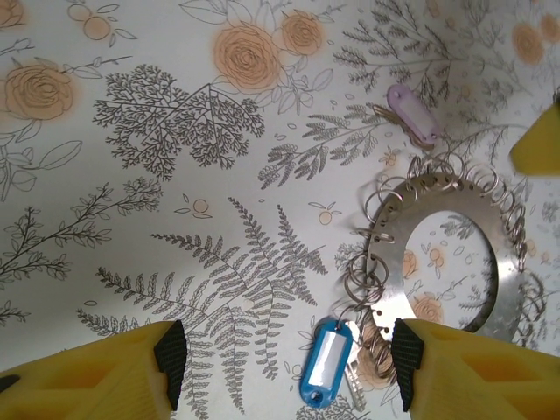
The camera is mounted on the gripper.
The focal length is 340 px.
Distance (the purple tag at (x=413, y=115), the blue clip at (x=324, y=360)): 171 mm
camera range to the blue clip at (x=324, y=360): 194 mm
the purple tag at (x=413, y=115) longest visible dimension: 49 mm
